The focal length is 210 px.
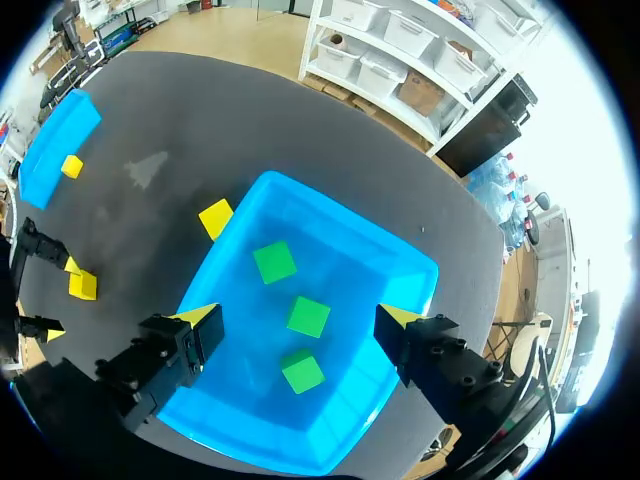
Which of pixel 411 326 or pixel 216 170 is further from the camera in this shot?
pixel 216 170

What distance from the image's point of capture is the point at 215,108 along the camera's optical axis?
0.248 m

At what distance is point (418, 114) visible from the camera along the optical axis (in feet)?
3.737

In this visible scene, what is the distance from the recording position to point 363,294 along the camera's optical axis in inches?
7.94

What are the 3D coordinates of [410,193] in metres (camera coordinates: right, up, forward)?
(0.137, 0.054, 0.256)

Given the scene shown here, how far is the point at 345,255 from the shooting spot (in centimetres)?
21.0

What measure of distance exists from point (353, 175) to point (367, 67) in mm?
1208

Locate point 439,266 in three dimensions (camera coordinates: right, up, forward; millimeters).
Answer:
(171, -43, 235)

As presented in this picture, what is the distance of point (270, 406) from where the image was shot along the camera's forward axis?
6.22 inches

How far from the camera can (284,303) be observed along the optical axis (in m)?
0.190

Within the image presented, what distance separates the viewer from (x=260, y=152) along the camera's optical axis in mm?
237

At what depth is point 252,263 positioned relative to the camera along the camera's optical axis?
0.195m

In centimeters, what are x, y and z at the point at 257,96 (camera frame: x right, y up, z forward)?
(-7.5, 20.7, 26.3)

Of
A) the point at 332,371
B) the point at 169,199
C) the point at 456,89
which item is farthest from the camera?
the point at 456,89

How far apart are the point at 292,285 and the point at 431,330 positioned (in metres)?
0.145

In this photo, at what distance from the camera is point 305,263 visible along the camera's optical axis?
0.203 meters

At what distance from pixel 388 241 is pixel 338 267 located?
0.220 ft

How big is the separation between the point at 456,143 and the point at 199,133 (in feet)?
5.018

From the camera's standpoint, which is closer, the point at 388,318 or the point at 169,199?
the point at 388,318

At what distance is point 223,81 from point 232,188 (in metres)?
0.220

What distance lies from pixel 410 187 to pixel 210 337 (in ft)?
0.913

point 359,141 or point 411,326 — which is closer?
point 411,326

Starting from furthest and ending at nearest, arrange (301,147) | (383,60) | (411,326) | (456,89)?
(383,60), (456,89), (301,147), (411,326)
